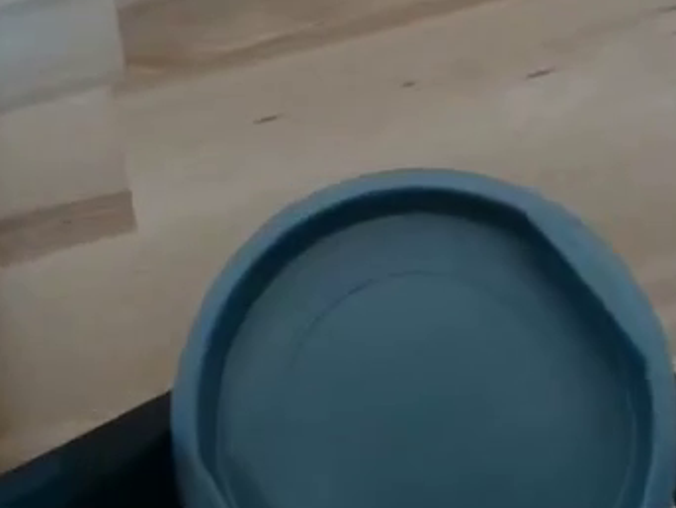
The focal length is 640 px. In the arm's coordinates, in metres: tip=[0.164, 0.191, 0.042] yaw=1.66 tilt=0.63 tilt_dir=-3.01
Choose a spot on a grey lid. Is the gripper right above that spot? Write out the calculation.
Grey lid: pixel (427, 418)
Where the gripper would land: (455, 411)
Gap right in the picture ~ -0.005 m
Gap up in the picture ~ -0.004 m
Picture right, in the arm's axes = (cos(yaw), sin(yaw)) = (cos(1.66), sin(1.66)) = (-0.089, 0.996)
Picture up, in the arm's axes = (-sin(yaw), cos(yaw)) = (-0.996, -0.089)
Move = gap right * picture right + gap up * picture up = -0.005 * (-0.089, 0.996) + (-0.004) * (-0.996, -0.089) = (0.004, -0.005) m
Goal = tip + move = (0.164, 0.191) + (0.004, -0.005) = (0.168, 0.186) m
Length of the move = sqrt(0.004**2 + (-0.005)**2) = 0.006 m
Lined up (within 0.02 m)? 0.006 < 0.02, so yes
